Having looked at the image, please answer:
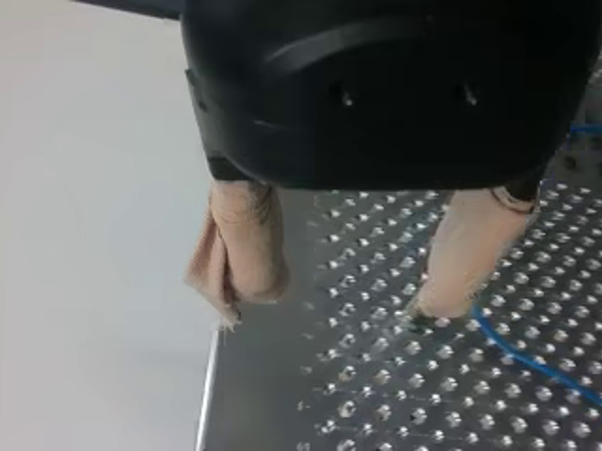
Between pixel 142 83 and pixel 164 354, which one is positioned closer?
pixel 164 354

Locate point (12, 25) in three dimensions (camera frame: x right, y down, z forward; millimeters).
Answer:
(-215, -149, 443)

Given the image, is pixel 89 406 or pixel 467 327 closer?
pixel 89 406

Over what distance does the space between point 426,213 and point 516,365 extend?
0.117m

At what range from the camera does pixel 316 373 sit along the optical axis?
12.14 inches

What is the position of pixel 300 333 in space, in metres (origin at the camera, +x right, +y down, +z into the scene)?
(-0.001, 0.061, 0.320)

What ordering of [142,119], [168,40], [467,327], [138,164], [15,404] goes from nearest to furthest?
[15,404], [467,327], [138,164], [142,119], [168,40]

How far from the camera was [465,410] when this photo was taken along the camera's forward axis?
312 millimetres

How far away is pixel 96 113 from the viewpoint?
1.320ft

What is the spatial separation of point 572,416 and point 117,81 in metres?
0.375

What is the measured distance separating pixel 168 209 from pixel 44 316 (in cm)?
9.5

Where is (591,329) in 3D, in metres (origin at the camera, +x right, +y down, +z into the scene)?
(0.187, 0.067, 0.360)

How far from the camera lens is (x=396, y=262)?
0.363 metres

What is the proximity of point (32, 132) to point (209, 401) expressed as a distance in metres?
0.214

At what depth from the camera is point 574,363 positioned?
0.343 m

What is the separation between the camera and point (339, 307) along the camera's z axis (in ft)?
1.100

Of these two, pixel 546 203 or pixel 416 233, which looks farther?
pixel 546 203

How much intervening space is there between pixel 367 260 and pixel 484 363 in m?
0.094

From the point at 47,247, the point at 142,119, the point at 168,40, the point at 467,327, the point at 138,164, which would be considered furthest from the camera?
the point at 168,40

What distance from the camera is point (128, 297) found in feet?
1.037

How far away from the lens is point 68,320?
0.302 meters

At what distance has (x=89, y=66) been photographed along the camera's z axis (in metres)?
0.432

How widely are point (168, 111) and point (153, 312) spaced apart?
0.167m
